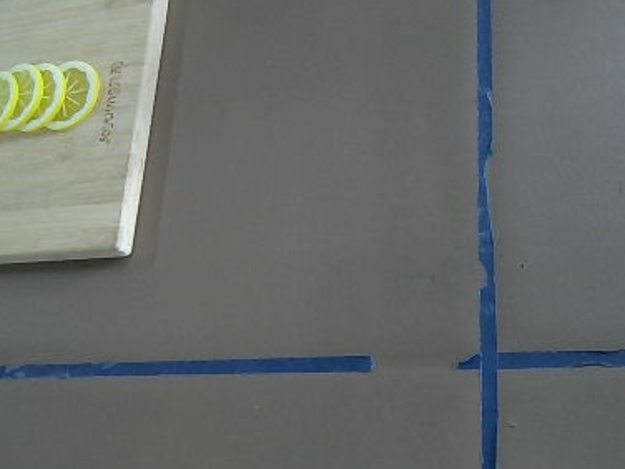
| the surface at (534, 88) depth value (cm) | 50 |
| 3D dist the surface at (486, 49) to the surface at (534, 88) (cm) | 5 |
| the surface at (47, 265) depth (from camera) (cm) | 59 |
| the surface at (486, 49) camera distance (cm) | 52 |
| the surface at (524, 441) z distance from camera (cm) | 43 |
| the surface at (398, 95) depth (from camera) (cm) | 53 |
| the surface at (165, 346) depth value (cm) | 53 |
| sensor-to-surface at (195, 353) distance (cm) | 52 |
